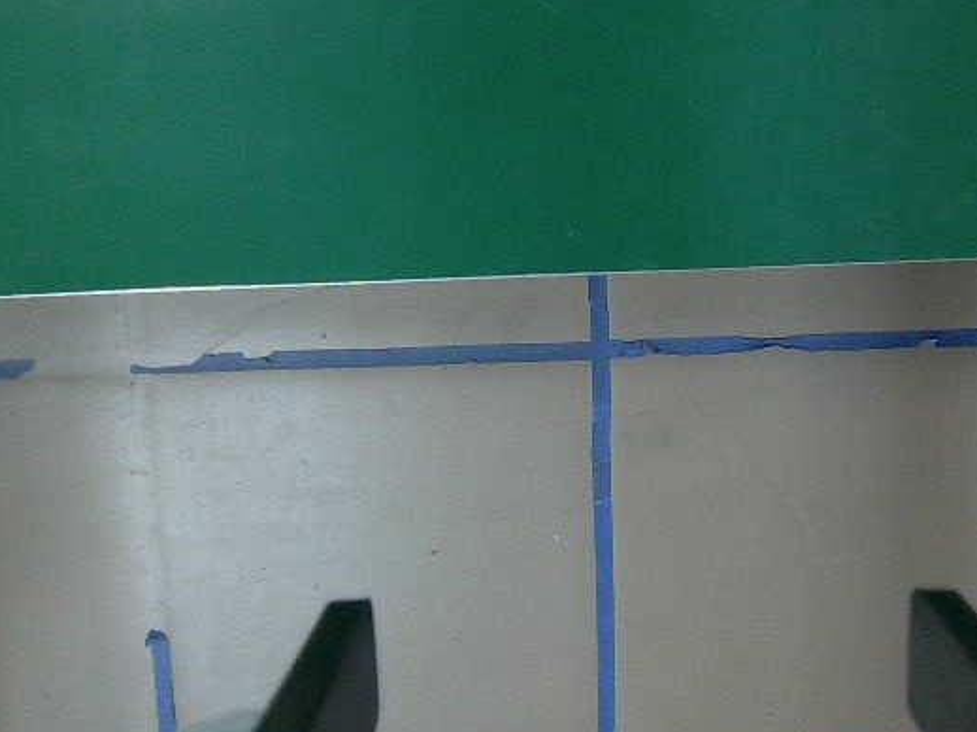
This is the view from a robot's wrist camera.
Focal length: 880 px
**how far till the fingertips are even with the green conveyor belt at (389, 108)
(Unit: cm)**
24.3

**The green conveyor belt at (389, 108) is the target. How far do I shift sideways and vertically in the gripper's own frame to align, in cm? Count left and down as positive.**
+9.4, -11.5

